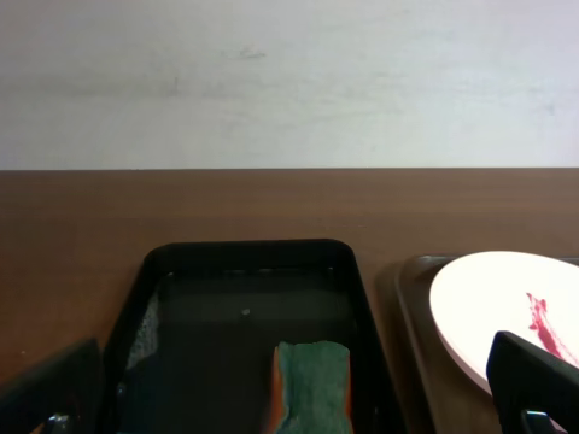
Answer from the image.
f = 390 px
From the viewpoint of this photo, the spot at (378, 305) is 0.354 meters away.
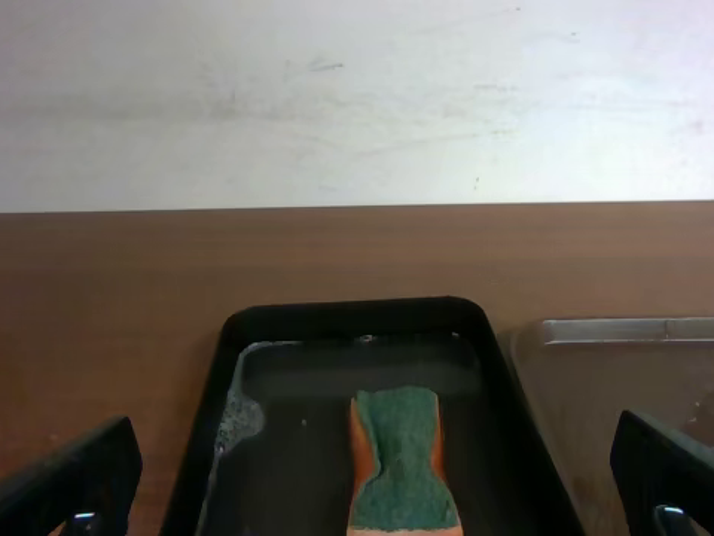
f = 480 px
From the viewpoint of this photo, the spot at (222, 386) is 0.321 meters away.
